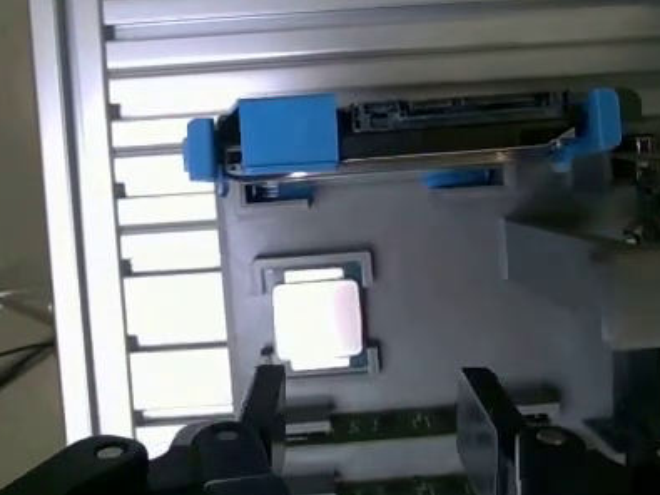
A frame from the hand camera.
Question: How far away from the viewer does the point at [450, 64] sit (inches)?
Answer: ~12.9 in

Question: Which has the larger distance to the camera, the point at [450, 188] or the point at [14, 67]?
Answer: The point at [14, 67]

Question: The point at [116, 367] is how far from the camera (inches)?
Answer: ~13.5 in

Question: Depth reading at the point at [375, 171] (inches)?
Answer: ~7.6 in

